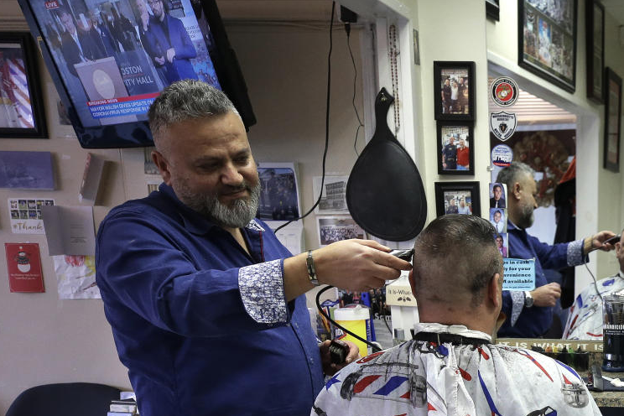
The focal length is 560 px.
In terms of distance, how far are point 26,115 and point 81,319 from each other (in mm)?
993

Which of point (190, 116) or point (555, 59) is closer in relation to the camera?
point (190, 116)

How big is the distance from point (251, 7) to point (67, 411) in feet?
6.61

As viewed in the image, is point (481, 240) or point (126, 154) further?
point (126, 154)

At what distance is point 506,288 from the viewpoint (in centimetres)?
224

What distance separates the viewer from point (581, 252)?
85.8 inches

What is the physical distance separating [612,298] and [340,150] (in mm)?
1236

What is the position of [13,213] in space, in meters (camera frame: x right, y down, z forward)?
(-1.42, 0.03, 2.73)

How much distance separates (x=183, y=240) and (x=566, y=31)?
5.78ft

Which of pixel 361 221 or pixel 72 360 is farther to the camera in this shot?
pixel 72 360

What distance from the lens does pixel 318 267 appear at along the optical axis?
3.55 feet

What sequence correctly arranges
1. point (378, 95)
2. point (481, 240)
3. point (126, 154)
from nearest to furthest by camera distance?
point (481, 240), point (378, 95), point (126, 154)

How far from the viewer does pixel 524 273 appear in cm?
223

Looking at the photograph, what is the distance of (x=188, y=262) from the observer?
1.18 m

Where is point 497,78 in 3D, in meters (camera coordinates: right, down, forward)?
(0.73, -0.51, 2.20)

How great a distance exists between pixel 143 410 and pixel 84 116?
4.86 feet

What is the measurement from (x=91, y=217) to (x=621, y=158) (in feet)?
7.55

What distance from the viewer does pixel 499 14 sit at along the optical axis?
7.23 feet

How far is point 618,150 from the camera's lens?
6.95 ft

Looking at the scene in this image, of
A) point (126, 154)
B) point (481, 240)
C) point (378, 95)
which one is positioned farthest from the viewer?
point (126, 154)

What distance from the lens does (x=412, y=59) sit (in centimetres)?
212

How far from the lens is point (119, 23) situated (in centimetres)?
209

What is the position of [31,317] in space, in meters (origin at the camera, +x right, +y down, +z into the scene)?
(-1.35, 0.53, 2.77)
